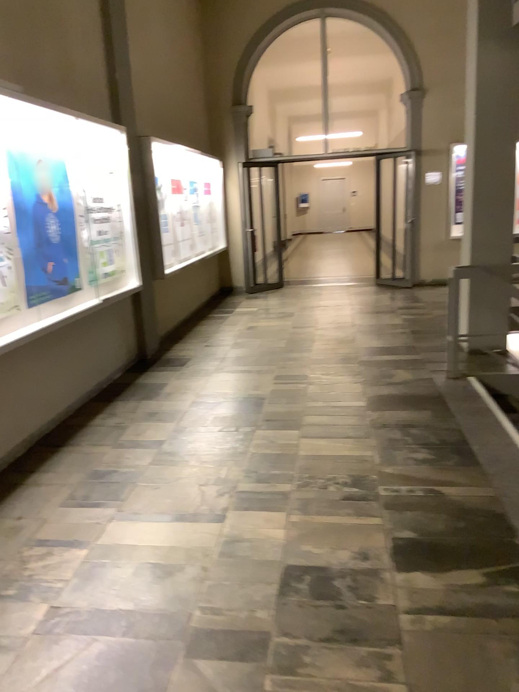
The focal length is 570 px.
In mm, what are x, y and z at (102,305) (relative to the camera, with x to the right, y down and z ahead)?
(-1330, -281, 4906)

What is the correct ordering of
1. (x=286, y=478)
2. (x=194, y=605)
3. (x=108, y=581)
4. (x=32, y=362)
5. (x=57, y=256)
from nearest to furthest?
1. (x=194, y=605)
2. (x=108, y=581)
3. (x=286, y=478)
4. (x=32, y=362)
5. (x=57, y=256)

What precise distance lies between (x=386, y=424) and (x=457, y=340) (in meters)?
1.50

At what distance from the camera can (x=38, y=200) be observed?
3932 mm

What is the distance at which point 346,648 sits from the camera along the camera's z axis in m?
1.95

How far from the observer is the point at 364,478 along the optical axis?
3.12 meters

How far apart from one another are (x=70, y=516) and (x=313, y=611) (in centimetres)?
137

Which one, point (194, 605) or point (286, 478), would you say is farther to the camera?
point (286, 478)

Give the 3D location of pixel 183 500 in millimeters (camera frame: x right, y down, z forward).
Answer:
(-387, 840, 2982)

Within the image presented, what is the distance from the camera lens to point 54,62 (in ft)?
14.1

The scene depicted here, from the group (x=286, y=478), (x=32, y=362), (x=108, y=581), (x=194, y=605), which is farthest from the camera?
(x=32, y=362)

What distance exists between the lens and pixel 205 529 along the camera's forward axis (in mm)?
2701

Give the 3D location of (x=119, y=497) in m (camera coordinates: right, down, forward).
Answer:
(-0.74, 0.84, 3.04)

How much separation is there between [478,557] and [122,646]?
1.46 meters

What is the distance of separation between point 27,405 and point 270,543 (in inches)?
81.6

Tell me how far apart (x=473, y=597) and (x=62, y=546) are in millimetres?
1770

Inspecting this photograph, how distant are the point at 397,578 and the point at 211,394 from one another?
8.36 feet

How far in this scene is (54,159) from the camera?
163 inches

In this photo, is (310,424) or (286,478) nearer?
(286,478)

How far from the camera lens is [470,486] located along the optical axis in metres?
2.99

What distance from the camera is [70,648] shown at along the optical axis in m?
2.01

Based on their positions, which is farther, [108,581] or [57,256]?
[57,256]

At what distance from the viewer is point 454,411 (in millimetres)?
4020
